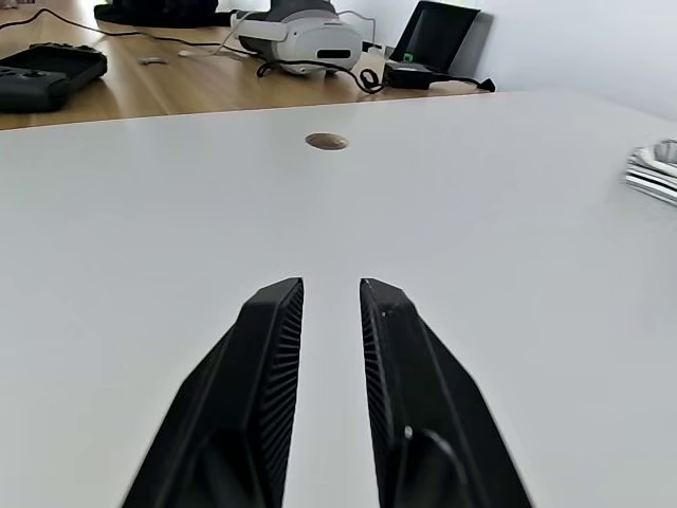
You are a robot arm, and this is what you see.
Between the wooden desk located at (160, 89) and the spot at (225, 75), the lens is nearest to the wooden desk located at (160, 89).
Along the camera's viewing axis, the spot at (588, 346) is 18.8 centimeters out.
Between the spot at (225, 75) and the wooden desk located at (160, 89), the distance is 12.7 centimeters.
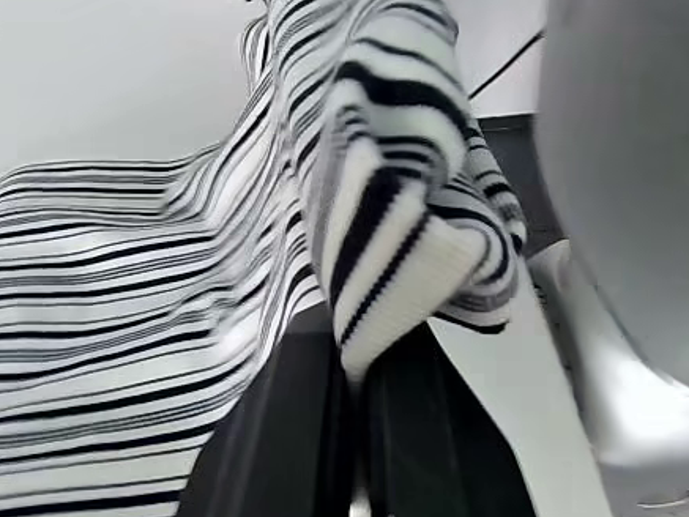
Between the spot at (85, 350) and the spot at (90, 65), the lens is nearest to the spot at (85, 350).
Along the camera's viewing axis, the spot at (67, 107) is 37.3 centimeters out.
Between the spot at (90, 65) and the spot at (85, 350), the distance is 31.4 centimeters.
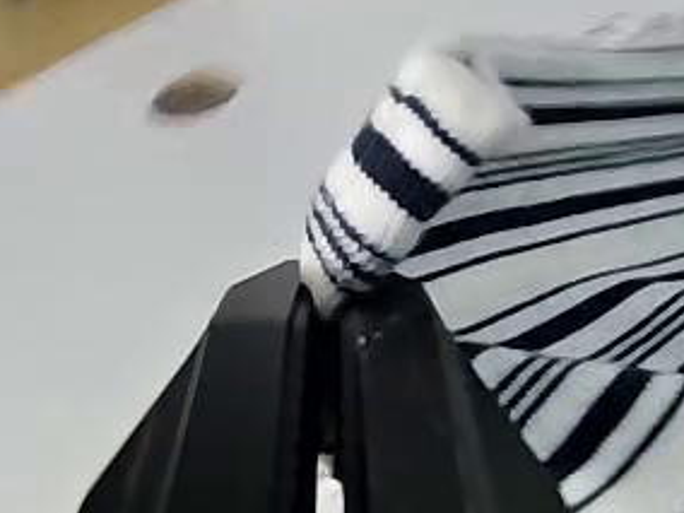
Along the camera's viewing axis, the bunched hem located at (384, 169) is 7.4 centimeters out.
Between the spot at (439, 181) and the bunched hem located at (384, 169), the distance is 0.6 centimeters.
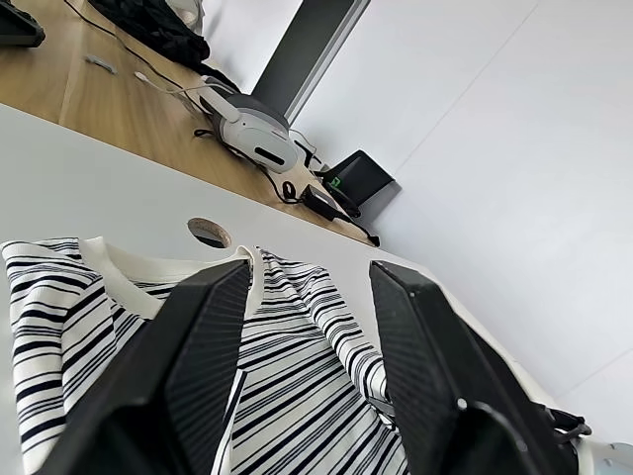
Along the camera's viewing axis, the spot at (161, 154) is 41.4 centimeters out.
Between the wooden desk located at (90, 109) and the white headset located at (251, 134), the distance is 25.4 centimeters.
